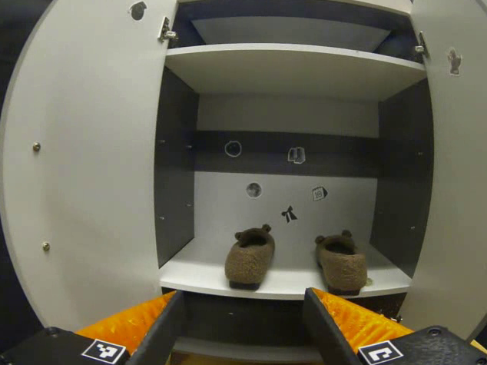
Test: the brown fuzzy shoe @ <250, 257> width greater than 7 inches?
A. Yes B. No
B
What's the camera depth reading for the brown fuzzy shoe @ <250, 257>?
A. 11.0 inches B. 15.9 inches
B
